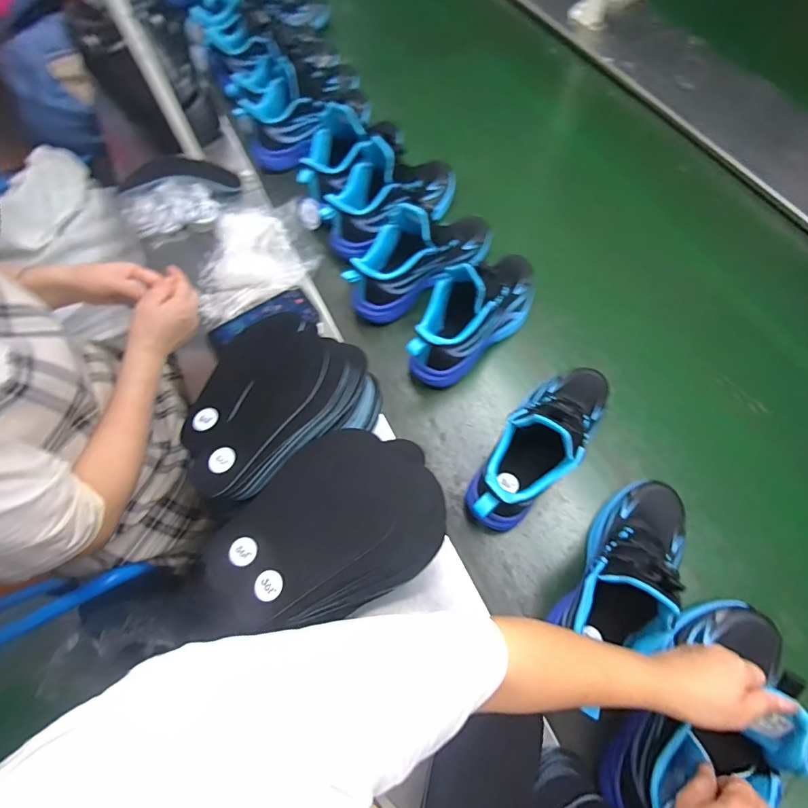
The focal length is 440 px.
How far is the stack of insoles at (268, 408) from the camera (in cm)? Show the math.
Opposite edges: (187, 458), (366, 356)
Physical size across the line of sight ≈ 26.5 cm
Size in the image = sqrt((366 - 187)^2 + (458 - 356)^2) = 206 px
Depth = focal length * physical size / size in the image = 440 * 26.5 / 206 = 56.6 cm
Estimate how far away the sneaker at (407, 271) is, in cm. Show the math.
Opposite edges: (355, 313), (484, 221)
Physical size across the line of sight ≈ 24.4 cm
Size in the image = sqrt((484 - 355)^2 + (313 - 221)^2) = 158 px
Depth = focal length * physical size / size in the image = 440 * 24.4 / 158 = 67.9 cm
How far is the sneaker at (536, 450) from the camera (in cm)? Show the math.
Opposite edges: (467, 515), (606, 379)
Physical size across the line of sight ≈ 24.3 cm
Size in the image = sqrt((606 - 467)^2 + (515 - 379)^2) = 194 px
Depth = focal length * physical size / size in the image = 440 * 24.3 / 194 = 55.1 cm
